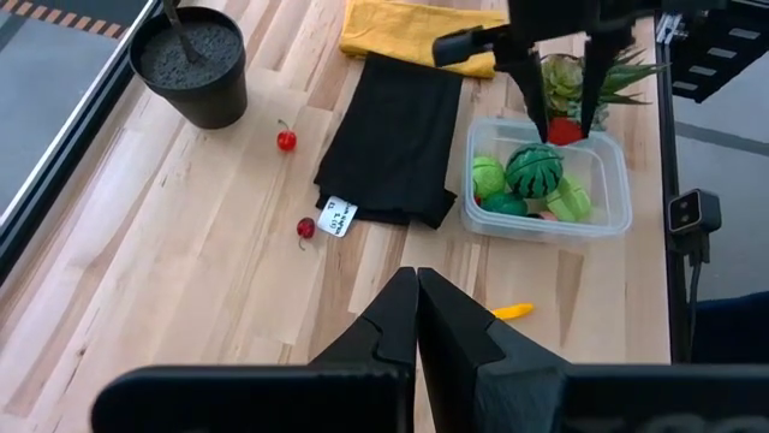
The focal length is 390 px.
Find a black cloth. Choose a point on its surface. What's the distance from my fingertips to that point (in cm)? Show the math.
Where the fingertips would meet: at (423, 288), depth ≈ 11.0 cm
Black cloth: at (397, 143), depth ≈ 49.9 cm
Forward = object depth − fingertip depth = 49.9 − 11.0 = 38.9 cm
Right of the fingertips ≈ 0.3 cm
Down from the fingertips ≈ -11.7 cm
Total distance = √(forward² + right² + down²) = √(38.9² + 0.3² + (-11.7)²) = 40.6 cm
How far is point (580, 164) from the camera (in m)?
0.46
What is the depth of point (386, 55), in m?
0.55
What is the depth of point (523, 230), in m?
0.44
